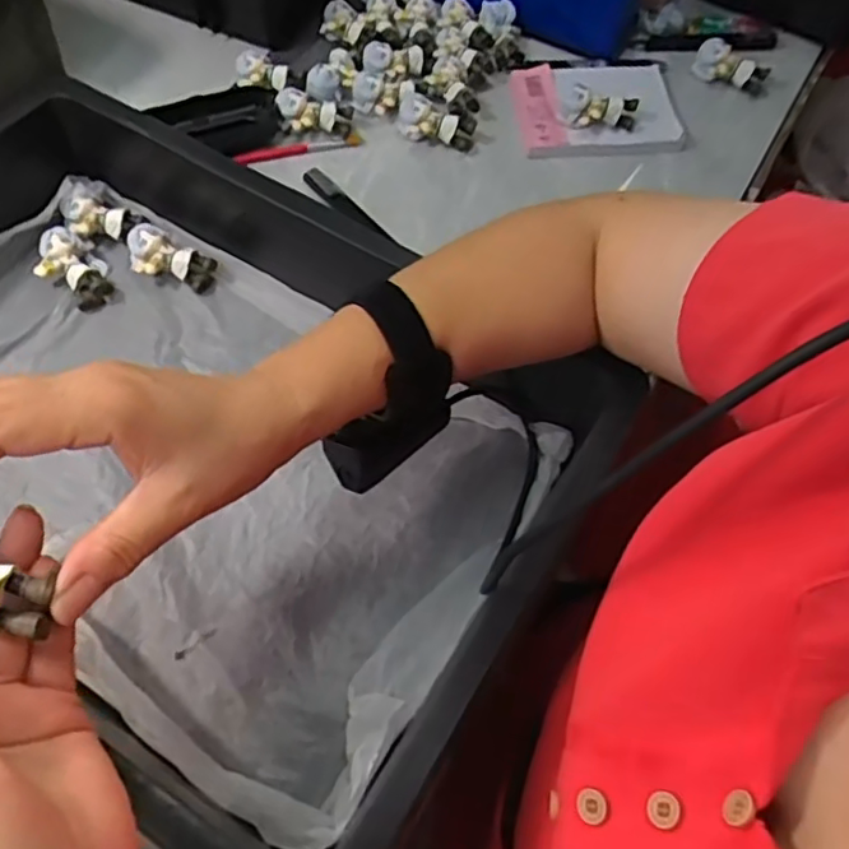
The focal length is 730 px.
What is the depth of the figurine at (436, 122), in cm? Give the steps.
Edges: (397, 113), (474, 130)
Physical size ≈ 6.3 cm
Size in pixels = sqrt((474 - 397)^2 + (130 - 113)^2) = 79 px
Distance = focal length * physical size / size in pixels = 730 * 6.3 / 79 = 58.2 cm
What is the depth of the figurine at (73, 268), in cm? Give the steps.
Edges: (39, 240), (111, 297)
Physical size ≈ 6.4 cm
Size in pixels = sqrt((111 - 39)^2 + (297 - 240)^2) = 92 px
Distance = focal length * physical size / size in pixels = 730 * 6.4 / 92 = 50.8 cm
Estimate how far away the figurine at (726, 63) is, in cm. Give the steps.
Edges: (696, 52), (765, 81)
Physical size ≈ 6.0 cm
Size in pixels = sqrt((765 - 696)^2 + (81 - 52)^2) = 75 px
Distance = focal length * physical size / size in pixels = 730 * 6.0 / 75 = 58.4 cm
